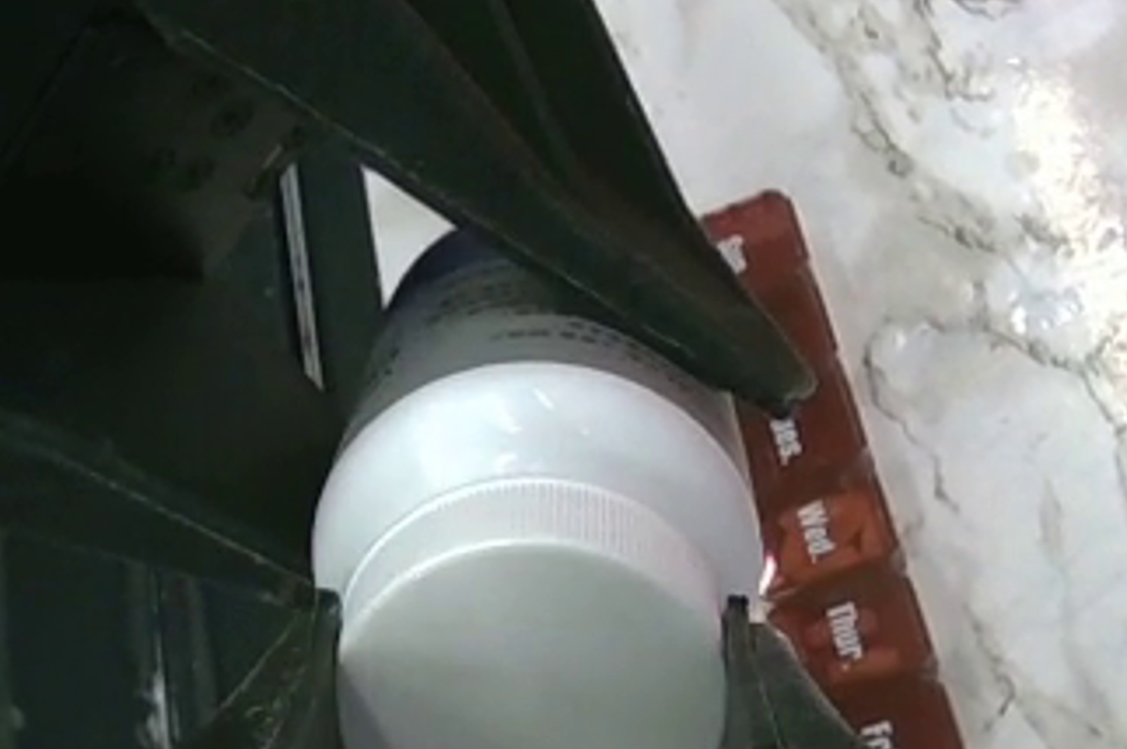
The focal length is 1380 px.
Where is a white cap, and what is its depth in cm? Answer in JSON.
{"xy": [530, 628], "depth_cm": 13.0}
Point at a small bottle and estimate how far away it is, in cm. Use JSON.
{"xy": [537, 523], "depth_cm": 12.9}
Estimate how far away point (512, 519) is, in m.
0.129
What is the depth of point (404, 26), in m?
0.135
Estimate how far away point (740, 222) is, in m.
0.391
